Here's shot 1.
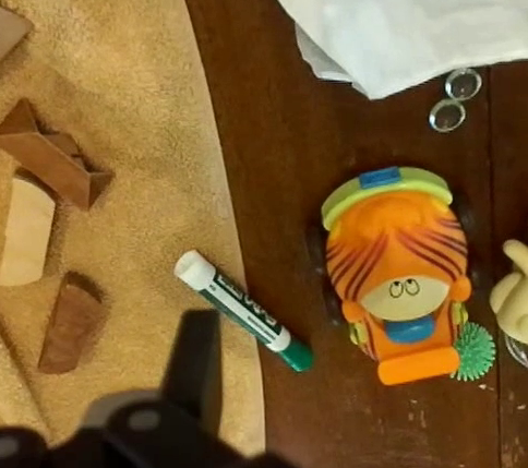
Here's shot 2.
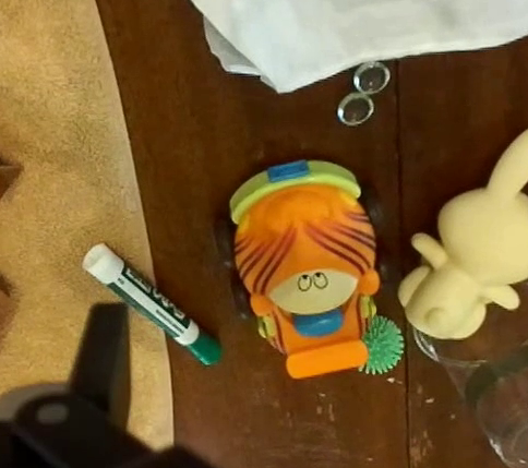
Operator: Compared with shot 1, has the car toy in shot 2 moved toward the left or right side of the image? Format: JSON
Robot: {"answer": "left"}
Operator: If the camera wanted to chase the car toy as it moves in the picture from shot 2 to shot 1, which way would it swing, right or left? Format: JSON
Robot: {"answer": "right"}
